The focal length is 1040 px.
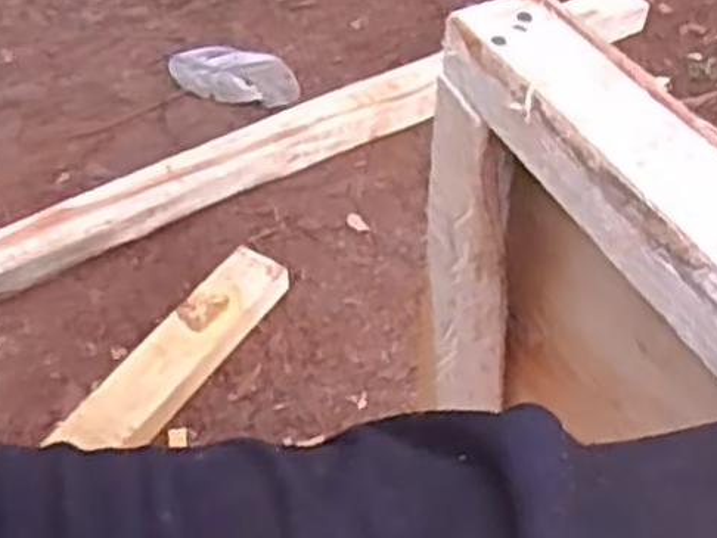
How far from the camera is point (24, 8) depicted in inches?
51.31

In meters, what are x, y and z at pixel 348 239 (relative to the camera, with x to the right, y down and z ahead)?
(-0.009, -0.031, 1.065)

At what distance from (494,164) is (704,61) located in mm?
850

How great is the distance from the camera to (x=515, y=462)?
0.282 meters

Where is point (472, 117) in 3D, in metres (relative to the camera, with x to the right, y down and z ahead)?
(0.052, -0.070, 0.472)

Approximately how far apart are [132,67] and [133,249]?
0.270 metres

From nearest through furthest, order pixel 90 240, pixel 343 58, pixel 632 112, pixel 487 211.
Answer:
pixel 632 112 → pixel 487 211 → pixel 90 240 → pixel 343 58

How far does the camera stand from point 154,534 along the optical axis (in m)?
0.298

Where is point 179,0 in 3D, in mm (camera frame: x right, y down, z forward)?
(-226, -339, 1309)

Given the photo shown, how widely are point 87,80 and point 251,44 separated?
0.196 m

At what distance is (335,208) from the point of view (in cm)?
108.9

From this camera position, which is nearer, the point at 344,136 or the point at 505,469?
the point at 505,469

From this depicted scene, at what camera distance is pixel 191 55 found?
3.994 ft

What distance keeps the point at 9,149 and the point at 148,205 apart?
0.680 feet

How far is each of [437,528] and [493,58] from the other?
0.751 feet

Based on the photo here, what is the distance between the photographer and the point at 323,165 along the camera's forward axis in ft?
3.690

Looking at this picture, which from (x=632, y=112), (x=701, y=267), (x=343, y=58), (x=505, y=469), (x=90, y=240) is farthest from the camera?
(x=343, y=58)

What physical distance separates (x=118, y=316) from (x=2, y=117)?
315 mm

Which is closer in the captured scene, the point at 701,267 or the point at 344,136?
the point at 701,267

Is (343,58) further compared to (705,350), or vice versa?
(343,58)

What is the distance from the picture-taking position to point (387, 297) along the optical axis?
101.0cm

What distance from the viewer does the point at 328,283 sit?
1037 millimetres

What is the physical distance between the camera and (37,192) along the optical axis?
1.118m
